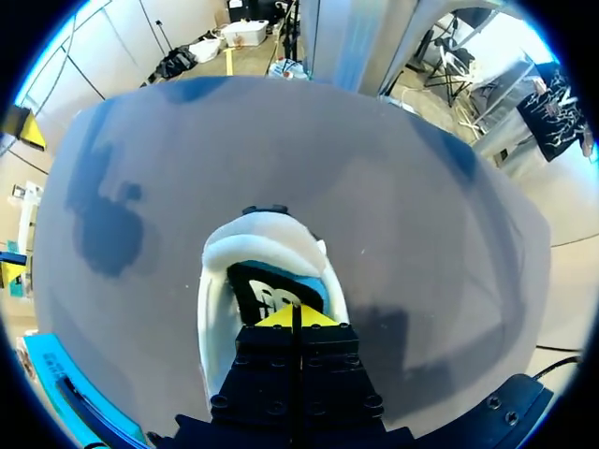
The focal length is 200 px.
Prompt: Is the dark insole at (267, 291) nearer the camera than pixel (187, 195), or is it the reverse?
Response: The dark insole at (267, 291).

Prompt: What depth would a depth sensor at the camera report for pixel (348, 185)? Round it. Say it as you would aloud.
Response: Twenty centimetres.

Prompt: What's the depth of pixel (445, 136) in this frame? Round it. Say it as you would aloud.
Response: Twenty-three centimetres.

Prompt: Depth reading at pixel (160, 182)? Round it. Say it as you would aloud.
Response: Twenty centimetres.

